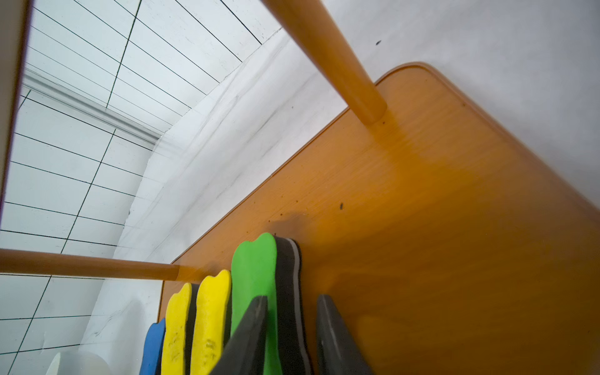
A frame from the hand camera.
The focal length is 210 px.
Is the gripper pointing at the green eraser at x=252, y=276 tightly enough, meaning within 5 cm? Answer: yes
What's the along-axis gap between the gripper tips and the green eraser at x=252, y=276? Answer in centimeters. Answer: The green eraser at x=252, y=276 is 1.4 cm ahead.
